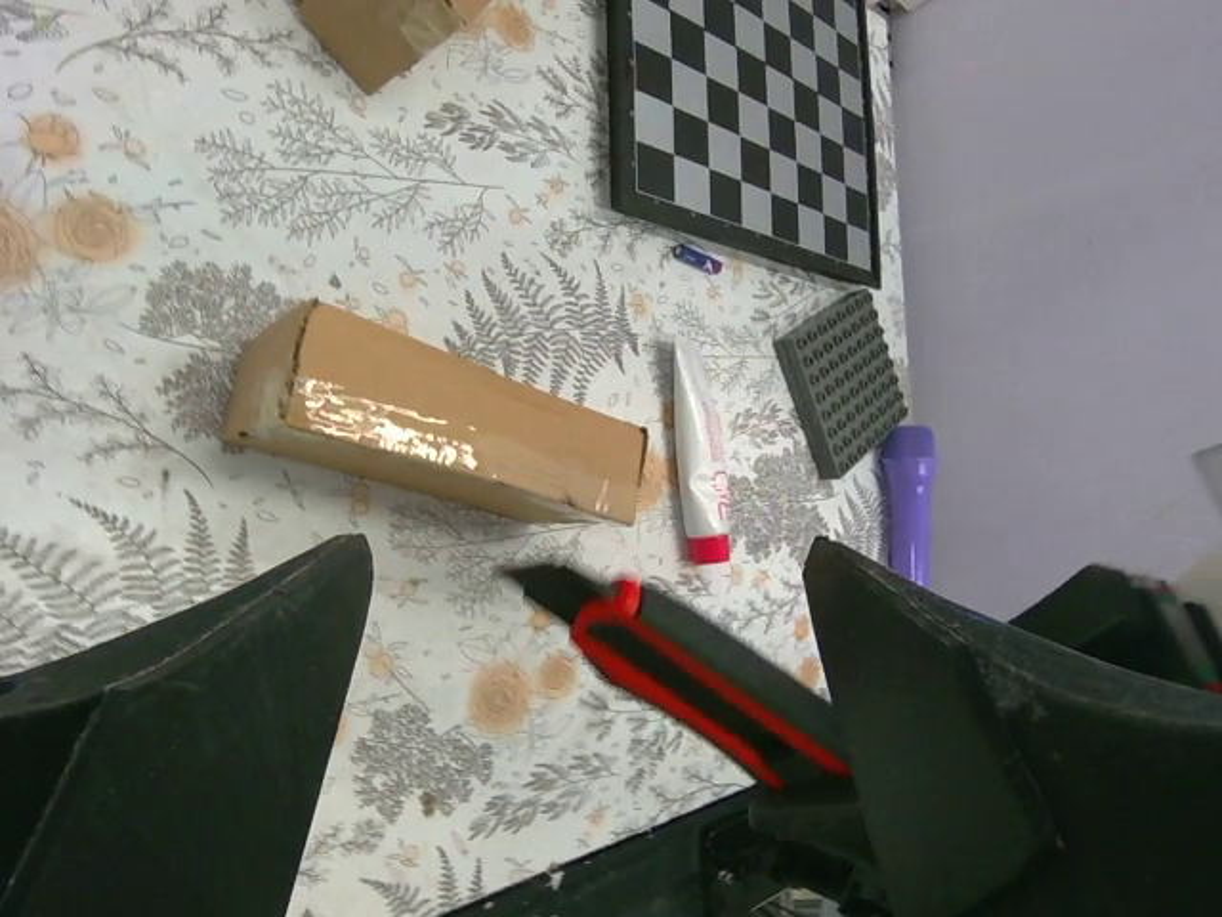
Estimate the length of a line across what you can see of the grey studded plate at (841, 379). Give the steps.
Actual size: about 13.1 cm
Opposite edges: (819, 311), (868, 452)
Size in pixels = sqrt((868 - 819)^2 + (452 - 311)^2) = 149 px
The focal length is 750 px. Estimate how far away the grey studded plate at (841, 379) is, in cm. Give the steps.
Distance from the camera = focal length * actual size / size in pixels = 750 * 13.1 / 149 = 65.9 cm
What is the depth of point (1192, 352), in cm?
61.0
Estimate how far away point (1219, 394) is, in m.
0.598
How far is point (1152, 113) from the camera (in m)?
0.633
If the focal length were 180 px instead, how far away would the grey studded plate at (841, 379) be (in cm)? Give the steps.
Distance from the camera = focal length * actual size / size in pixels = 180 * 13.1 / 149 = 15.8 cm
